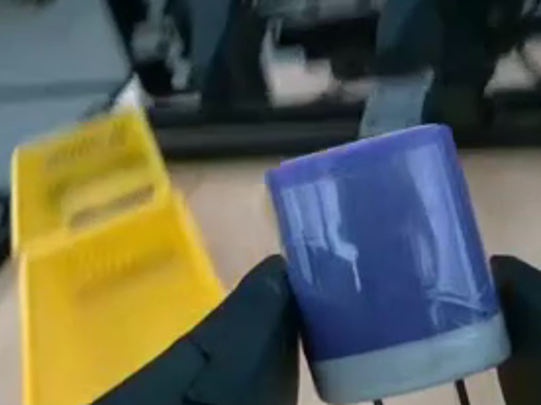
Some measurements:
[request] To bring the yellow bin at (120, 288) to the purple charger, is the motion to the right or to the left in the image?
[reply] Right.
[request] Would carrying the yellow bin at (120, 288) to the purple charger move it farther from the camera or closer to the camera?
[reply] Closer.
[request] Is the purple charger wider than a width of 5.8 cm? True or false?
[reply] False.
